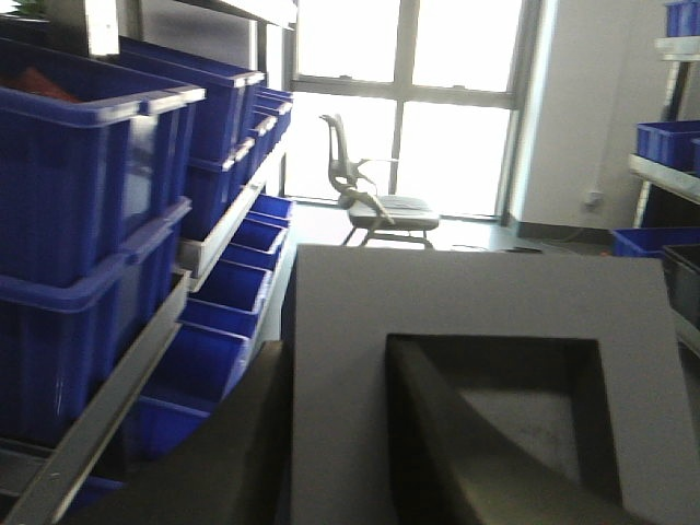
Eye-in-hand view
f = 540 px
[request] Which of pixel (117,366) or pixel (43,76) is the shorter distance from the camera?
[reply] pixel (117,366)
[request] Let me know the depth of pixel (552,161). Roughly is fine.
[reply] about 385 cm
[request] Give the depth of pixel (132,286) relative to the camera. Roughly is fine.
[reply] about 68 cm
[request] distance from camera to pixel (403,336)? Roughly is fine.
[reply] about 11 cm
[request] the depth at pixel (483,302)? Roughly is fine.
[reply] about 10 cm
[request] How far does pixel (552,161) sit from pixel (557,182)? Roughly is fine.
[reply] about 16 cm
